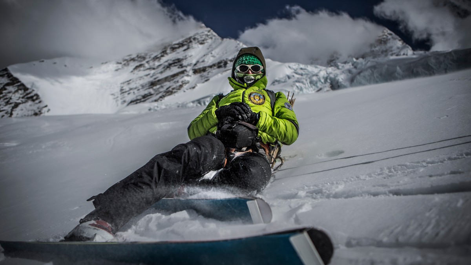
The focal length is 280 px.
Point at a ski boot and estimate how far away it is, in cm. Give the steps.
Position in the image: (91, 231)
Edges: (64, 236), (111, 230)
Size in pixels = √((111 - 64)² + (236 - 230)²) = 47 px
Physical size ≈ 28.3 cm
Depth = focal length × physical size / size in pixels = 280 × 28.3 / 47 = 168.6 cm
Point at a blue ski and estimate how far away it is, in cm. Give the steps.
Position in the image: (221, 208)
Edges: (153, 204), (271, 211)
Size in pixels = √((271 - 153)² + (211 - 204)²) = 118 px
Physical size ≈ 71.3 cm
Depth = focal length × physical size / size in pixels = 280 × 71.3 / 118 = 169.2 cm
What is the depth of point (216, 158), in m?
2.278
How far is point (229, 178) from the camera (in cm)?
205.2
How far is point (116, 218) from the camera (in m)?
1.756
